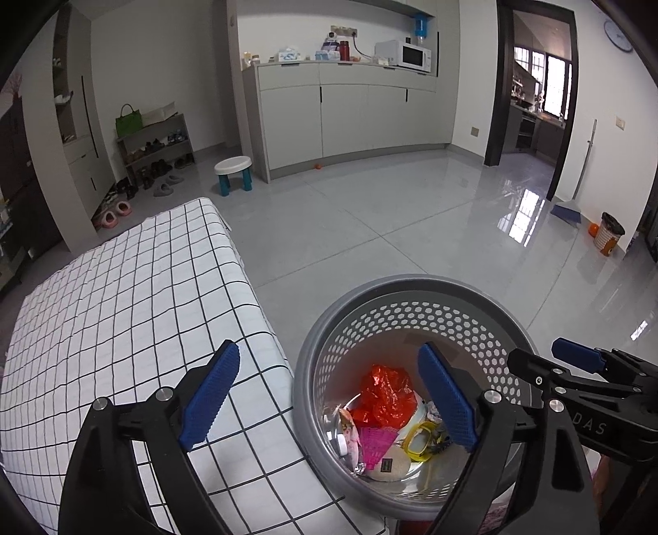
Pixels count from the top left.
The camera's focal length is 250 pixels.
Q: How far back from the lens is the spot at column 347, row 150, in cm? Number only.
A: 177.2
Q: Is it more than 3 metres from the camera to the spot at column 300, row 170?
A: No
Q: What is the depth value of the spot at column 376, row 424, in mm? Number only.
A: 325
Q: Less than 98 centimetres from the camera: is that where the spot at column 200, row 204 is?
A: Yes
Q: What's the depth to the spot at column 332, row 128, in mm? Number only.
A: 1591
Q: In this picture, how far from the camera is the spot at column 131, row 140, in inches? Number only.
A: 71.3
